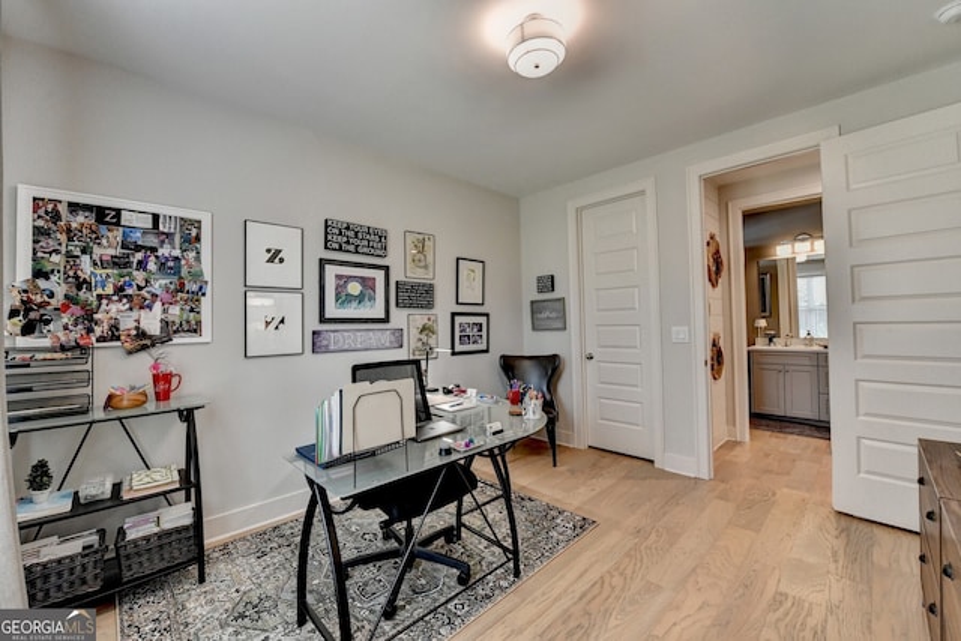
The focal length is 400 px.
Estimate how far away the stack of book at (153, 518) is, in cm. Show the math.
Opposite edges: (122, 529), (193, 511)
Physical span: about 33.6 cm
Span in the image = sqrt((193 - 122)^2 + (529 - 511)^2) = 73 px
Distance = focal length * physical span / span in the image = 400 * 33.6 / 73 = 184.1 cm
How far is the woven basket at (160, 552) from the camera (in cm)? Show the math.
Opposite edges: (116, 555), (196, 546)
Physical span: about 35.9 cm
Span in the image = sqrt((196 - 116)^2 + (555 - 546)^2) = 81 px
Distance = focal length * physical span / span in the image = 400 * 35.9 / 81 = 177.3 cm
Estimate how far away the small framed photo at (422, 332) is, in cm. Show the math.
Opposite edges: (422, 313), (422, 358)
Physical span: about 36.1 cm
Span in the image = 358 - 313 = 45 px
Distance = focal length * physical span / span in the image = 400 * 36.1 / 45 = 320.9 cm
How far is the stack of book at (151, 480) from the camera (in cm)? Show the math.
Opposite edges: (121, 488), (180, 474)
Physical span: about 27.4 cm
Span in the image = sqrt((180 - 121)^2 + (488 - 474)^2) = 61 px
Distance = focal length * physical span / span in the image = 400 * 27.4 / 61 = 179.7 cm
